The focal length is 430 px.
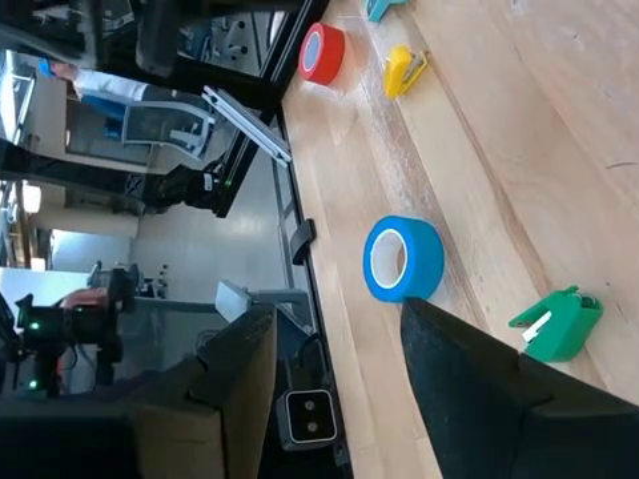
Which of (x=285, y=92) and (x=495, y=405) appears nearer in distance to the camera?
(x=495, y=405)

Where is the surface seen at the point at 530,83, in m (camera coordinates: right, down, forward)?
(0.120, -0.089, 0.250)

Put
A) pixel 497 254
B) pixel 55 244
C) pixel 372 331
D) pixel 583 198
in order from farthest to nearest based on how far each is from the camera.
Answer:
pixel 55 244 > pixel 372 331 > pixel 497 254 > pixel 583 198

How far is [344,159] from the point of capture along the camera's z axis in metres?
0.434

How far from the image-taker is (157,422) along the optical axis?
0.121 feet

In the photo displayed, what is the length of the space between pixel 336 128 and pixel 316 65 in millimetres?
70

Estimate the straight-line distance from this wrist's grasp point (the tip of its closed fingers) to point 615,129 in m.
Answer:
0.180

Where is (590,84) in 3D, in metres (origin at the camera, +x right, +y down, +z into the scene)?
(0.134, -0.077, 0.220)

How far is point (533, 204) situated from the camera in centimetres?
24.1

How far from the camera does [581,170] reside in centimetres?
21.9

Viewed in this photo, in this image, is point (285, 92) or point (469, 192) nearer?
point (469, 192)

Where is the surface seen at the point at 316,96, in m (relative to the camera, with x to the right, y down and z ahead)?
(-0.005, -0.169, 0.509)

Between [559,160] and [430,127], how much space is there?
111mm

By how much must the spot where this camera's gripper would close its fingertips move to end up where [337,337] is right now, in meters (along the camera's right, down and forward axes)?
(0.012, 0.073, 0.297)

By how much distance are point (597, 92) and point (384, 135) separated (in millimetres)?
180

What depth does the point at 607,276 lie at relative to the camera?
0.203 m

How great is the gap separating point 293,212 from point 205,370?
47.1 centimetres

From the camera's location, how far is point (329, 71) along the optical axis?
462 mm

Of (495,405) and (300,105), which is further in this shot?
(300,105)

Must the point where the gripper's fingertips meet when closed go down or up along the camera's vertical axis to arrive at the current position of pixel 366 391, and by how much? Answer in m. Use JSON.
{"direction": "down", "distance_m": 0.107}

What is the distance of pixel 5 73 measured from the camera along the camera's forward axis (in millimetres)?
3753

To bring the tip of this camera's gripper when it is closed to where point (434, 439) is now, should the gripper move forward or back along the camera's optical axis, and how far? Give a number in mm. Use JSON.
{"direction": "back", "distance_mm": 23}

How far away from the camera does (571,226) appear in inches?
8.67

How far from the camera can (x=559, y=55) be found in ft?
0.776

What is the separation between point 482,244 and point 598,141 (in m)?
0.082

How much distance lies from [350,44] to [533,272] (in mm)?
314

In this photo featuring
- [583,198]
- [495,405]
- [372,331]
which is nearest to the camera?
[495,405]
